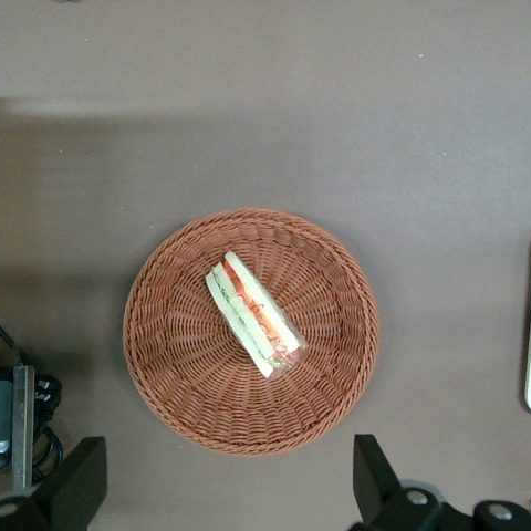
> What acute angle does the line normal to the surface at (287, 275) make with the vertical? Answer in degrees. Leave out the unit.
5
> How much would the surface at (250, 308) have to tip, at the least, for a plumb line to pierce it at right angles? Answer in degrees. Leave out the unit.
42
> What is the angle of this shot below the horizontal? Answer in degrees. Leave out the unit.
83
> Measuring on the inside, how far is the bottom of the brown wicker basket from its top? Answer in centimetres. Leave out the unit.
4.3
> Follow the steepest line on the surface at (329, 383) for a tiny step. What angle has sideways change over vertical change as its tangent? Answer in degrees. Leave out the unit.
41
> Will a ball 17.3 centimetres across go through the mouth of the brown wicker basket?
Yes
